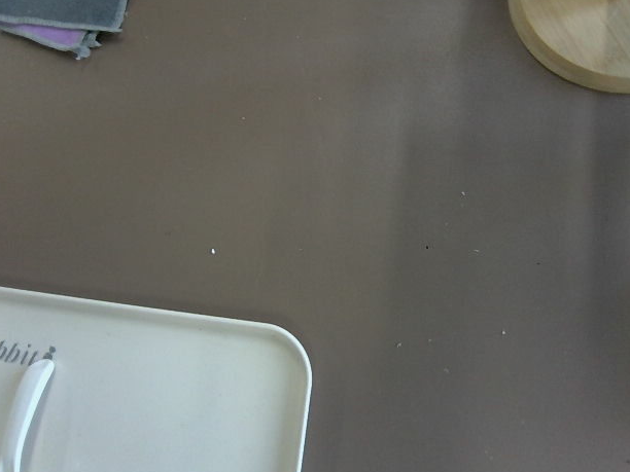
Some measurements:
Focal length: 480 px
> Find the distance between the spot at pixel (189, 455) and the camera. Answer in mm. Just the number.
314
> is the spot at pixel (624, 361) further away than 200 mm from cam
Yes or no?
yes
> Along the viewing direction, how far away is the spot at pixel (237, 204) in mm? Just the number.
346
> Farther one, the spot at pixel (255, 289) or the spot at pixel (14, 42)?
spot at pixel (14, 42)
> Measure the spot at pixel (255, 289) to the spot at pixel (14, 42), straight line. Answer in mm. Just the number.
311
